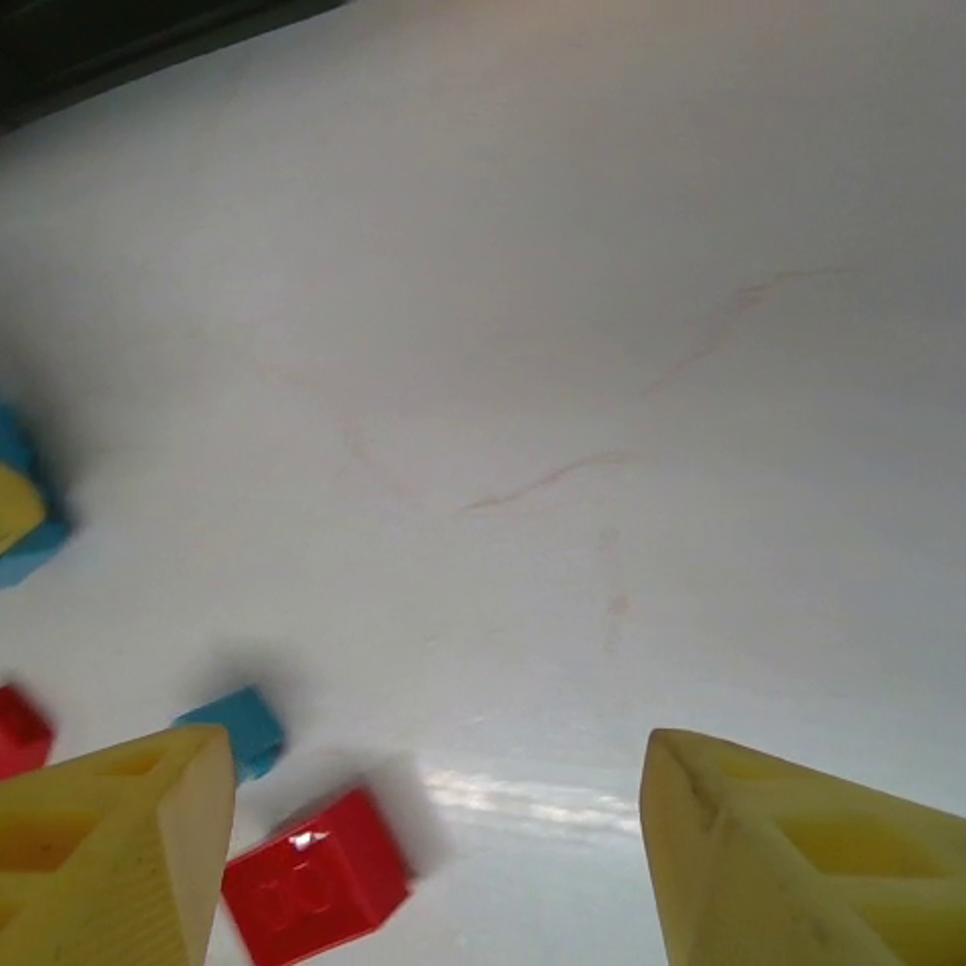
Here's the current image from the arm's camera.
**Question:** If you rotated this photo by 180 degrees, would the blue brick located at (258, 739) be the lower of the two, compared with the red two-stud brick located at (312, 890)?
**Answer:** Yes.

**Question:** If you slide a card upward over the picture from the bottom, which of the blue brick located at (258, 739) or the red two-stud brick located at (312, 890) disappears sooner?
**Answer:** The red two-stud brick.

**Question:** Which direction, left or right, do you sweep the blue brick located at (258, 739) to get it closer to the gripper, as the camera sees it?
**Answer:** Right.

